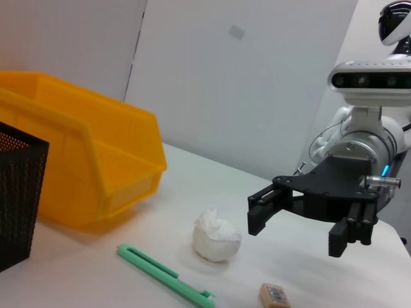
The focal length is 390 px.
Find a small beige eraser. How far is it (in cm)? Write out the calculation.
Position in the image: (278, 296)
Opposite edges: (259, 295), (285, 295)
Size in the image = 285 - 259 = 26 px
Real size: about 2.5 cm
Depth = focal length * real size / size in the image = 390 * 2.5 / 26 = 37.5 cm
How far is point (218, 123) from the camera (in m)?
0.847
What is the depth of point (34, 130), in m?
0.399
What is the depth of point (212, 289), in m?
0.384
